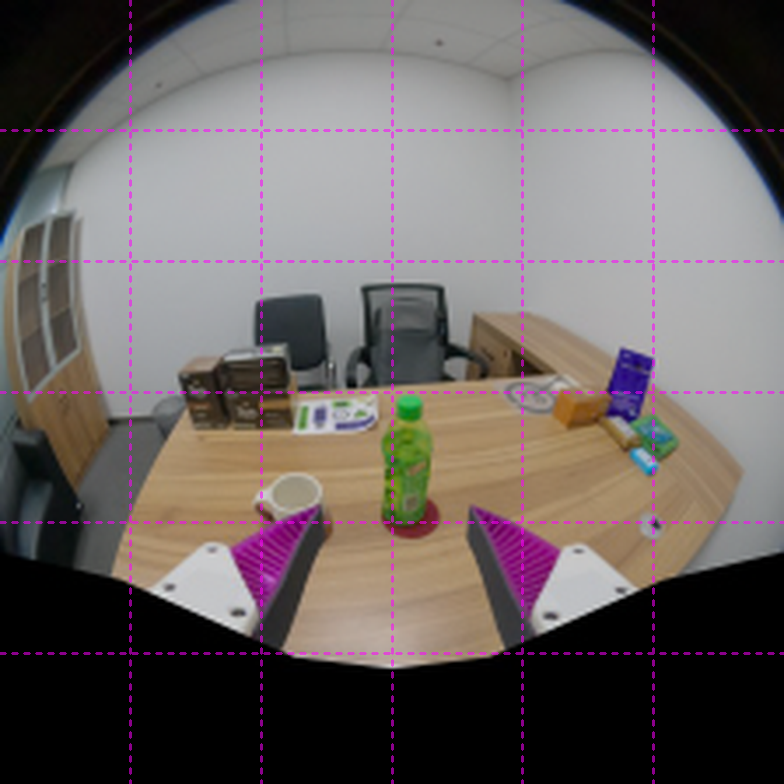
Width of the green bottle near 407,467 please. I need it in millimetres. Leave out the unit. 52
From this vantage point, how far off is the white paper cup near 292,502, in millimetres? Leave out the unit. 415
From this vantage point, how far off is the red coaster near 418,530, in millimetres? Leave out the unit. 414
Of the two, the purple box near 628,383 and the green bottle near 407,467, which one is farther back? purple box
